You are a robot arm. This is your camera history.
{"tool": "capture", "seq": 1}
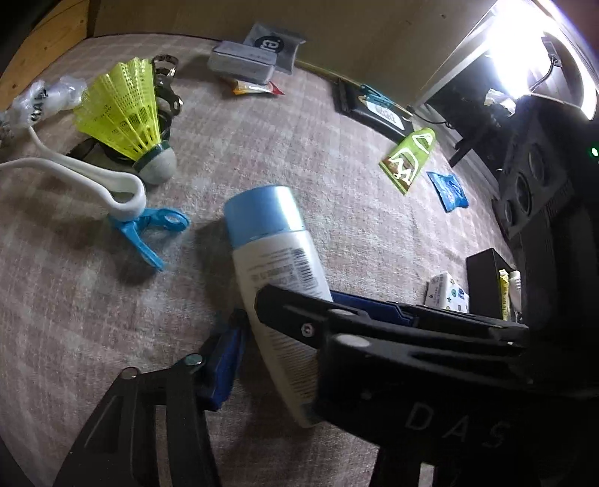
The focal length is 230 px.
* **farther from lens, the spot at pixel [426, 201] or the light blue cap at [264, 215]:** The spot at pixel [426, 201]
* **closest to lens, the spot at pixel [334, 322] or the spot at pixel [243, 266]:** The spot at pixel [334, 322]
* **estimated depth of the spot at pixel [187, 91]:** 16 cm
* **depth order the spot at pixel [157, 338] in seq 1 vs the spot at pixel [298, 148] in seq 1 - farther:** The spot at pixel [298, 148] in seq 1
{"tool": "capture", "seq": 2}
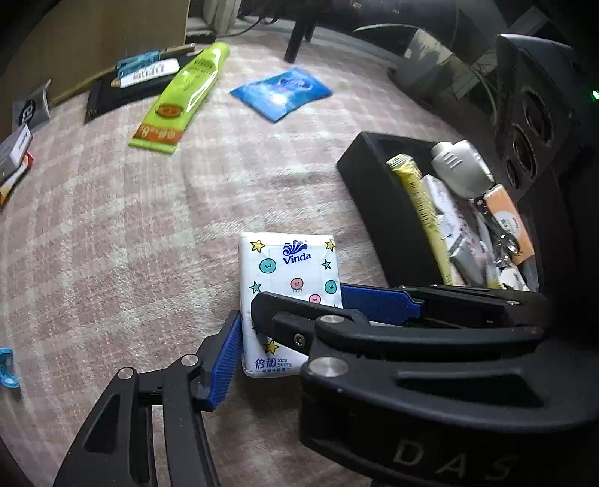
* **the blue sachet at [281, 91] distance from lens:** 20 cm
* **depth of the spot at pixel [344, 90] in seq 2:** 26 cm
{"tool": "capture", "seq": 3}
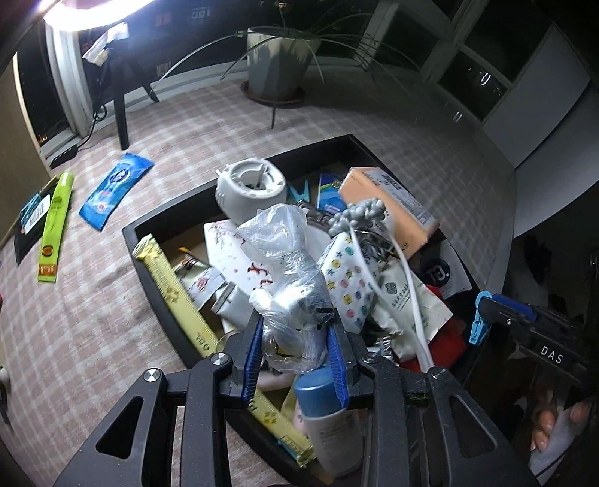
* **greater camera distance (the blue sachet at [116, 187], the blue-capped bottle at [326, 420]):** The blue sachet
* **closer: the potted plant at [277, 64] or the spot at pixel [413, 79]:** The potted plant at [277, 64]
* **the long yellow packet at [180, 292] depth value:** 16 cm
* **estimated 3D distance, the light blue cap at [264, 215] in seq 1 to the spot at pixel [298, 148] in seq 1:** 10 cm
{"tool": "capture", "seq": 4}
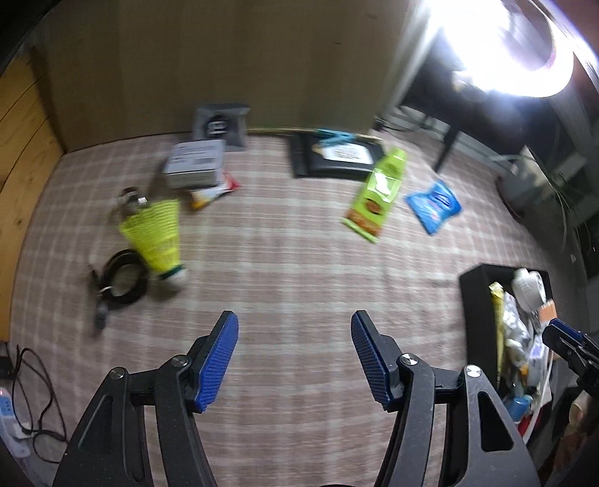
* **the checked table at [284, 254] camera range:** 23 cm
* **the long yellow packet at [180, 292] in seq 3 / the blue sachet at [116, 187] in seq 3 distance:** 20 cm
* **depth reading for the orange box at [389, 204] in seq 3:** 22 cm
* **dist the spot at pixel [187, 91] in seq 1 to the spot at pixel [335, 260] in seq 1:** 20 cm
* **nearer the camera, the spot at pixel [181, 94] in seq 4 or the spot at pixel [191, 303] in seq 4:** The spot at pixel [191, 303] in seq 4
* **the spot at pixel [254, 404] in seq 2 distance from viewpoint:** 12 cm
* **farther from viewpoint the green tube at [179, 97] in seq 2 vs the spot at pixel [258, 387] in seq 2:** The green tube at [179, 97] in seq 2
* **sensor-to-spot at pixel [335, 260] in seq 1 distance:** 16 cm
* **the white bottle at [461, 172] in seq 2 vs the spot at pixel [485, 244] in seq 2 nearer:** The white bottle at [461, 172] in seq 2
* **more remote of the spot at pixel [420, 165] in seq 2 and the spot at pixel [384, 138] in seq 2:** The spot at pixel [420, 165] in seq 2
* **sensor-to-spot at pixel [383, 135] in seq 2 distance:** 17 cm
